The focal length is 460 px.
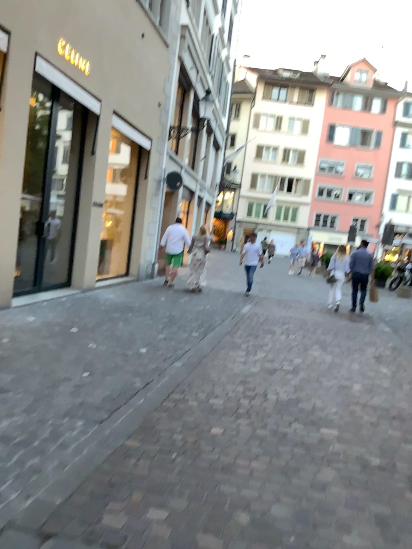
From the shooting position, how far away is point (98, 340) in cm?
472

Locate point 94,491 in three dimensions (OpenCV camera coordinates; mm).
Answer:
(-572, 1150, 2359)

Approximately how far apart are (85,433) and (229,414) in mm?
1150

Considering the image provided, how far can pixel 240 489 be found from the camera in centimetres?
252

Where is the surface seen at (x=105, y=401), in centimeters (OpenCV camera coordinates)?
(-77, 102, 353)

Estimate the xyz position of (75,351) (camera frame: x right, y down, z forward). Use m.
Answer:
(-1.24, 0.79, 4.35)

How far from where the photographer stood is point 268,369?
4.70 metres

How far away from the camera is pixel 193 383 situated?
4098mm

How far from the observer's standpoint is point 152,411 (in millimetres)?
3463

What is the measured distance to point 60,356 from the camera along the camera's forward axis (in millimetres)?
4191

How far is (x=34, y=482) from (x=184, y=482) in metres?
0.79

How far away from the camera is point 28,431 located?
9.64 feet

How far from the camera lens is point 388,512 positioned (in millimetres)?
2430

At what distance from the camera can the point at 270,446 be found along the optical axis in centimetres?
311

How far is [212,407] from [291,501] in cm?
130
